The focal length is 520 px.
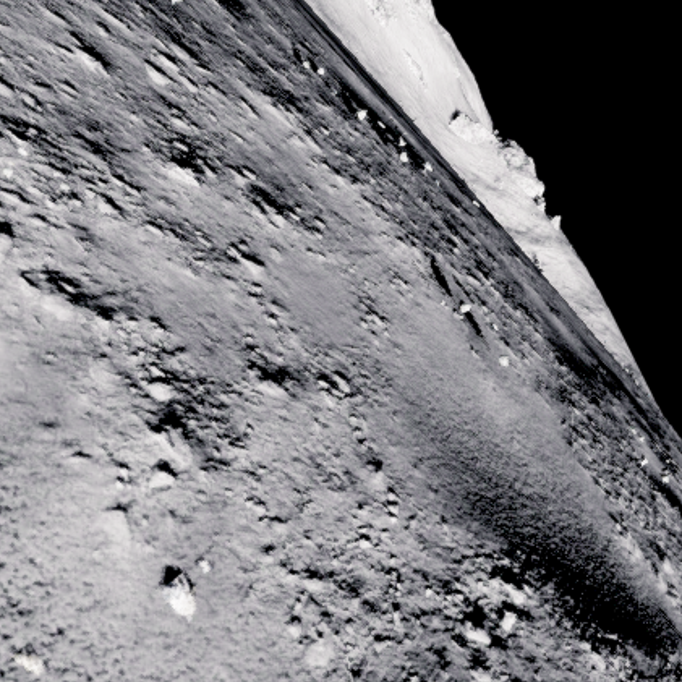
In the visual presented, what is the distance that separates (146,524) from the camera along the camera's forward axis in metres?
0.73

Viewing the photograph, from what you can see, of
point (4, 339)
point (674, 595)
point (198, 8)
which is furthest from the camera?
point (198, 8)

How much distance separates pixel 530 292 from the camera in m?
4.16

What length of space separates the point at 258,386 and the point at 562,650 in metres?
1.00

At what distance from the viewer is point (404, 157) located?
9.45 feet

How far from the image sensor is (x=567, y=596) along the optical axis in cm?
134

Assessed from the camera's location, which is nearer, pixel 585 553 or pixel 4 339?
pixel 4 339

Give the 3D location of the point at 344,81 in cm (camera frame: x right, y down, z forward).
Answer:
(3, -162, 353)

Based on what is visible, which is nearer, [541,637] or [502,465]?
[541,637]

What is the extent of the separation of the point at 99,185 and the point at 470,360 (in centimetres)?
132

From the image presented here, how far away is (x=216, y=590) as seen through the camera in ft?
2.39

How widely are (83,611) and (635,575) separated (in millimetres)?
1883

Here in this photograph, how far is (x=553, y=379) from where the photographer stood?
2726mm

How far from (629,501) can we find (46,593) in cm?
248

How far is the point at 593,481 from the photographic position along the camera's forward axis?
2.06m

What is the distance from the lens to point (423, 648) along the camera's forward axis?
0.91 metres

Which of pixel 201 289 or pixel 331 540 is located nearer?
pixel 331 540

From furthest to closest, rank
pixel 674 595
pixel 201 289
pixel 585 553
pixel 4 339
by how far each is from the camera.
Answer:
pixel 674 595
pixel 585 553
pixel 201 289
pixel 4 339

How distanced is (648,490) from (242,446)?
9.30ft

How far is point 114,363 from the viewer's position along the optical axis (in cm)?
85

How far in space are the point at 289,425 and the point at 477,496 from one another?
24.5 inches

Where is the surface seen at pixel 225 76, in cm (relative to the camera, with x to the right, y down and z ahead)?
(-39, -90, 194)

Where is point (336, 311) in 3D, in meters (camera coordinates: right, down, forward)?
(-0.01, -0.07, 1.45)
